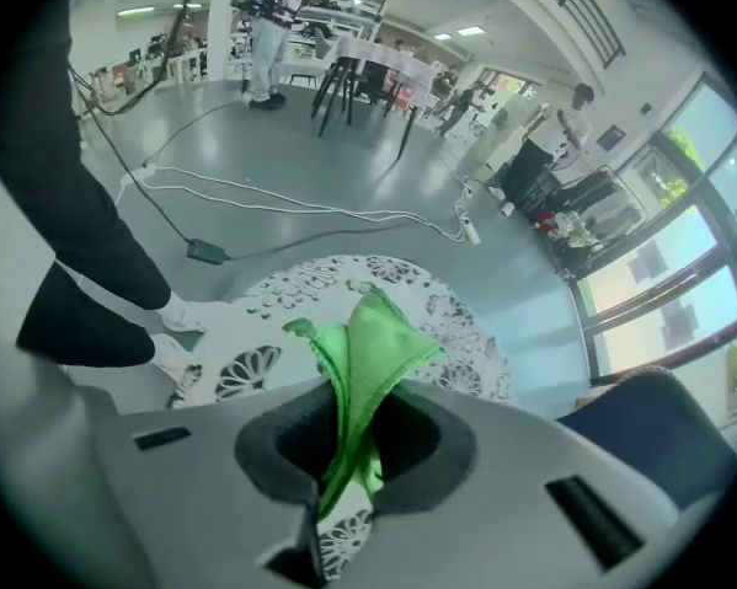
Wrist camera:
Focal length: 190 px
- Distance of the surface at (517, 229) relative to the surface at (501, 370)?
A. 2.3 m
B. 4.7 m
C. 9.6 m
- A.
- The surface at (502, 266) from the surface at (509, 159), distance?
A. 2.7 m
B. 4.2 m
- A.
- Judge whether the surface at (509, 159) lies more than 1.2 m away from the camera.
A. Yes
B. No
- A.
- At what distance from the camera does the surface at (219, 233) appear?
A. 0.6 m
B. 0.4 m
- A.
